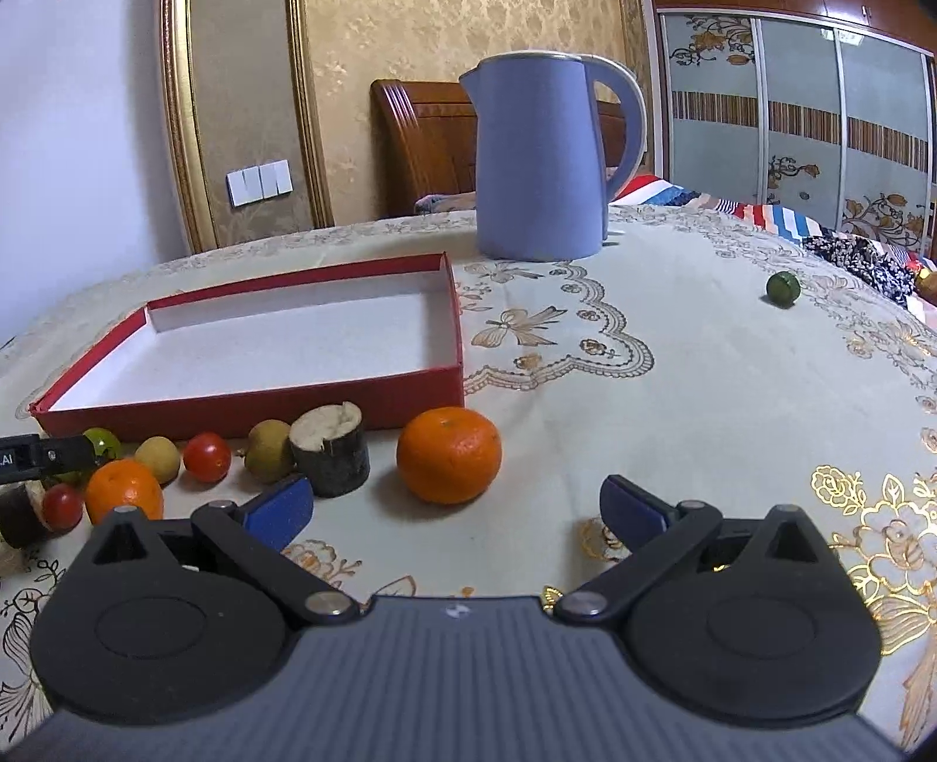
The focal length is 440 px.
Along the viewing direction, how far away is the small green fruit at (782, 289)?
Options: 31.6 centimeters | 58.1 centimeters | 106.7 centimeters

31.6 centimeters

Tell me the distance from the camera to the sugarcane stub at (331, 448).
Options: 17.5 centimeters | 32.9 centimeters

17.5 centimeters

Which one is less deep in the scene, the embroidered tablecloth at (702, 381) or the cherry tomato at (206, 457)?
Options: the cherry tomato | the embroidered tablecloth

the cherry tomato

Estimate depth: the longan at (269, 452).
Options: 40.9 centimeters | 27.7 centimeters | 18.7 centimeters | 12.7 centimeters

18.7 centimeters

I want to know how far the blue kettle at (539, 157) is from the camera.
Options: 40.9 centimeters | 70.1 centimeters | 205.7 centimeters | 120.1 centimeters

40.9 centimeters

